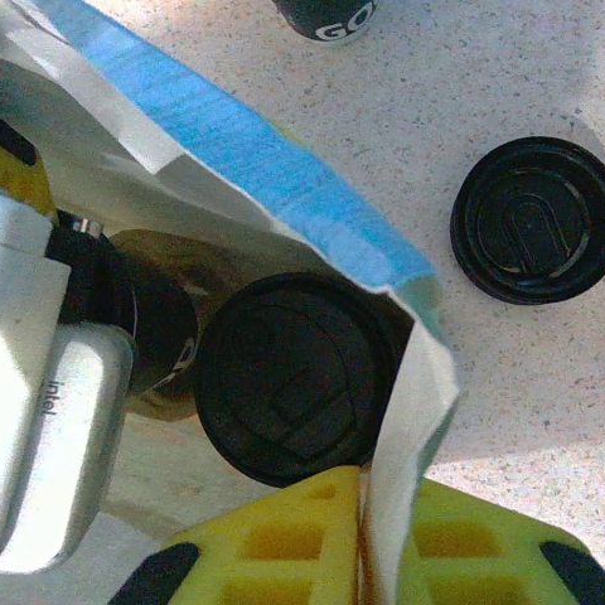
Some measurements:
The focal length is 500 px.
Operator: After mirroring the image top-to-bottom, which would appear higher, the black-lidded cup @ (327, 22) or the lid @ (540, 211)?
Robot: the lid
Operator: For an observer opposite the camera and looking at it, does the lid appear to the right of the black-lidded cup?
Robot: no
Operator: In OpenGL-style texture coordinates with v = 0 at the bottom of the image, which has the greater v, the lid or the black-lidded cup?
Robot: the black-lidded cup
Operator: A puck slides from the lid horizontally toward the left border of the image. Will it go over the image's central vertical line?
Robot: yes
